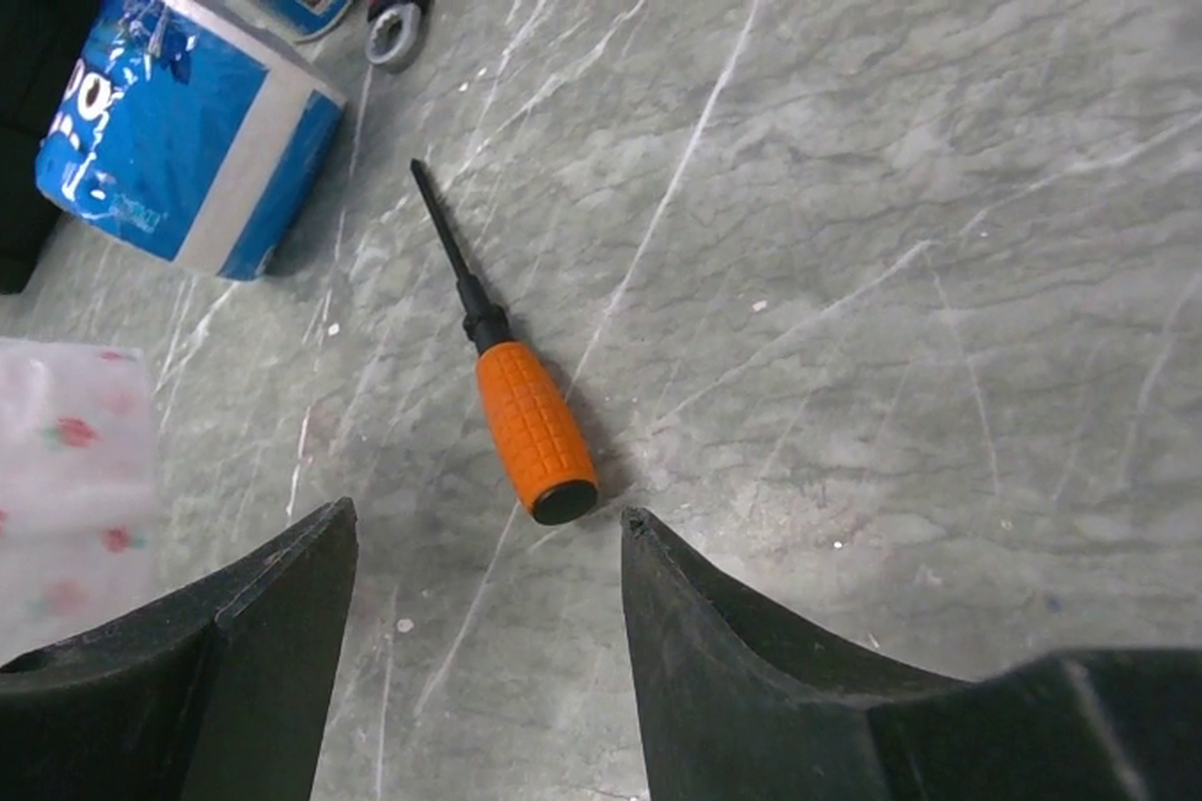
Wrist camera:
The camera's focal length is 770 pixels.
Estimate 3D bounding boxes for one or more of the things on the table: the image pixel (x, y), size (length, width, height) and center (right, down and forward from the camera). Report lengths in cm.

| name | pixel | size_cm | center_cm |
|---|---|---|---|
| orange screwdriver | [538, 441] | [13.7, 2.5, 2.8] | [-3.2, -2.1, 26.8] |

